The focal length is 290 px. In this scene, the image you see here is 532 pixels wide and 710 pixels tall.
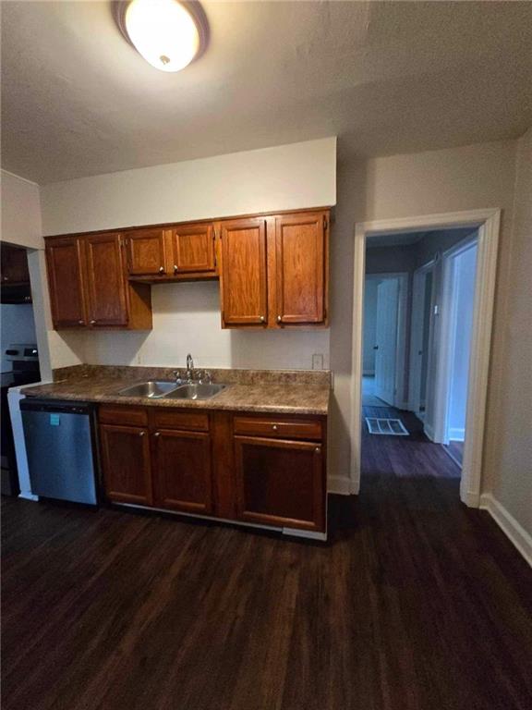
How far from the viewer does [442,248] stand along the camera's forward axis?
3.33 m

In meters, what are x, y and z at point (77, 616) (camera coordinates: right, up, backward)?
(-0.98, -1.35, -1.50)

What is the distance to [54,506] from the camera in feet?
7.95

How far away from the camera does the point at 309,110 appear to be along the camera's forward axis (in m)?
1.66

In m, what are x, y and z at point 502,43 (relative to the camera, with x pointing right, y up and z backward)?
(1.04, 1.36, -1.27)

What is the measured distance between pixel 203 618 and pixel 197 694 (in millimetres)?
305

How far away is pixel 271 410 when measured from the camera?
1.84 meters

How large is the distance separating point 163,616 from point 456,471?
2716mm

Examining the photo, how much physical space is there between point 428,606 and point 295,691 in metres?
0.80

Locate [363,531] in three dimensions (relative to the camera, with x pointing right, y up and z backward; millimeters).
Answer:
(688, -1241, -2043)

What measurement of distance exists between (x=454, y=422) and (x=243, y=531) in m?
2.95

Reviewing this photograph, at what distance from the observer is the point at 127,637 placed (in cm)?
138

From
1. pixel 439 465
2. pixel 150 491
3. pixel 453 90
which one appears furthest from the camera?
pixel 439 465

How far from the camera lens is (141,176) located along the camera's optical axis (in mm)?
2301

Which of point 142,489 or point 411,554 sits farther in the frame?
point 142,489

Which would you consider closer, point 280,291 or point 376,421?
point 280,291

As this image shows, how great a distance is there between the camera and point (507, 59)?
1345mm

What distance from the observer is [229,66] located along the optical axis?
1.36 metres

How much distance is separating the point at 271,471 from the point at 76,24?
2359mm

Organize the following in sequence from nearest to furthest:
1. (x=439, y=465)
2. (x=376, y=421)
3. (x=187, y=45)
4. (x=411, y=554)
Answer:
(x=187, y=45) < (x=411, y=554) < (x=439, y=465) < (x=376, y=421)

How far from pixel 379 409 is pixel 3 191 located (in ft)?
16.8

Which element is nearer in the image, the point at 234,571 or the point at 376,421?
the point at 234,571

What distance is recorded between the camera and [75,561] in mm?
1838
